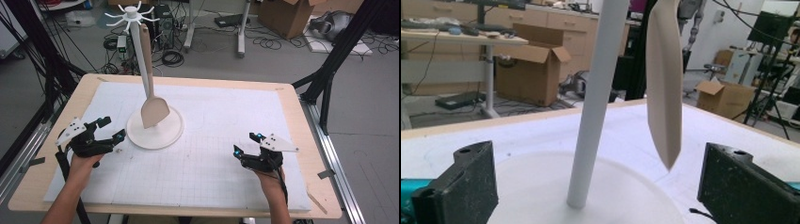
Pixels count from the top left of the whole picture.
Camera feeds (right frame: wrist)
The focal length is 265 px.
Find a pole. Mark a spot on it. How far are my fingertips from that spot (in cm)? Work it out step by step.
Where the fingertips would meet: pixel (594, 161), depth ~ 11.4 cm
Pole: pixel (593, 101), depth ~ 20.6 cm
Forward = object depth - fingertip depth = 20.6 - 11.4 = 9.2 cm
Right of the fingertips ~ 0.8 cm
Down from the fingertips ~ -4.0 cm
Straight-line distance = sqrt(forward**2 + right**2 + down**2) = sqrt(9.2**2 + 0.8**2 + (-4.0)**2) = 10.1 cm
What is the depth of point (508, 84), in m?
2.49
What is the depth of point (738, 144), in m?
0.49
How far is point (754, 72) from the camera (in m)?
3.51
